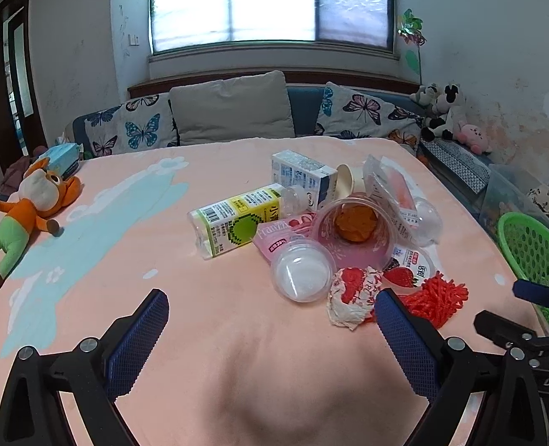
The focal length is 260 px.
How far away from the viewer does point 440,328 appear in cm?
21.9

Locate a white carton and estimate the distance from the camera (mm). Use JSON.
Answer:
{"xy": [303, 177], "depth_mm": 373}

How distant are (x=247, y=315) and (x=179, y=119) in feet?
4.005

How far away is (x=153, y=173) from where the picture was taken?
51.4cm

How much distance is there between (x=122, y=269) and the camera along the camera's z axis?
296 millimetres

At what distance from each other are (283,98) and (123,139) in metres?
0.865

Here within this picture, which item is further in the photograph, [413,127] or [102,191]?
[413,127]

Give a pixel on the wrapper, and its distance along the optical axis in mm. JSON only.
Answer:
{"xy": [352, 296], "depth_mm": 216}

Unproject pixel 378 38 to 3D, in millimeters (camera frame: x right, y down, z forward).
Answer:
(900, -1571, 1651)

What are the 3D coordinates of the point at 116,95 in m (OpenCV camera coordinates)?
(-1.001, -0.808, 1.258)

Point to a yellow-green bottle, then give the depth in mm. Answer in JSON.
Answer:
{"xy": [237, 223], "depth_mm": 306}

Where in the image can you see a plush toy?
(24, 211)

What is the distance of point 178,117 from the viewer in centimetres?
118.3

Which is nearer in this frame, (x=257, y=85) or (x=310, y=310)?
(x=310, y=310)

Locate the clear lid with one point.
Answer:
(303, 275)

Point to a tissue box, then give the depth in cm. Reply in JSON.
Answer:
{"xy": [61, 154], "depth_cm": 47.7}

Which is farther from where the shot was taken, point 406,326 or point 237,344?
point 237,344

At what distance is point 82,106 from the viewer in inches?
48.75

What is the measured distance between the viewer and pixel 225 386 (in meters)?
0.185

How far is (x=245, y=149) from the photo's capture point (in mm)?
603

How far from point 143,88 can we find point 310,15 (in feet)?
4.638

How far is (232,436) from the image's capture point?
0.148 meters

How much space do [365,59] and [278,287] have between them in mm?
2148
